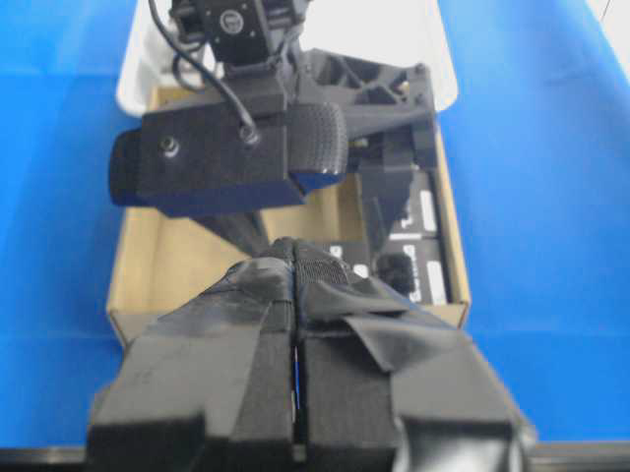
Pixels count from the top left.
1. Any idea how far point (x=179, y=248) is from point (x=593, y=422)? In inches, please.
12.5 in
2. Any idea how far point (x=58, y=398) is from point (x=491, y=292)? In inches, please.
12.4 in
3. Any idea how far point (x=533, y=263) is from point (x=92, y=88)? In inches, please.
16.9 in
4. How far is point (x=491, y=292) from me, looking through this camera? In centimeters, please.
46.6 cm
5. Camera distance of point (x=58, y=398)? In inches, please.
16.3 in
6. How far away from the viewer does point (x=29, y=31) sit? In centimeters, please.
65.4 cm
